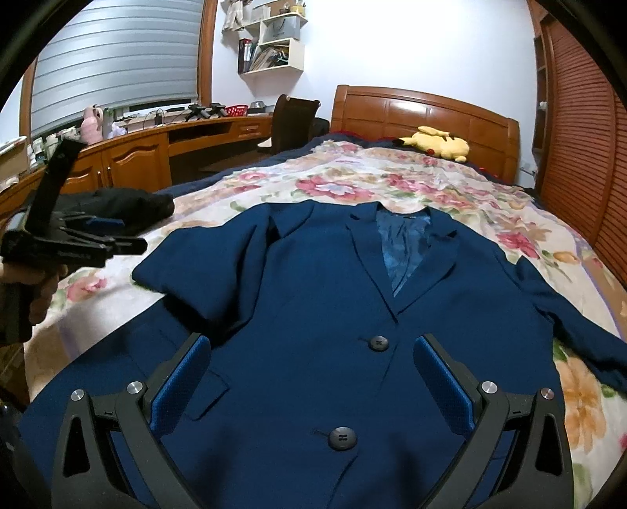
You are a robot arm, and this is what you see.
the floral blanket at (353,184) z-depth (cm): 67.7
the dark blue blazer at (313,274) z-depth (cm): 28.9
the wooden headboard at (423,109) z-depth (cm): 126.5
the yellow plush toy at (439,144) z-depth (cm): 116.9
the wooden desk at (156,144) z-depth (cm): 90.8
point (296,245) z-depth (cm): 34.0
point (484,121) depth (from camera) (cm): 108.9
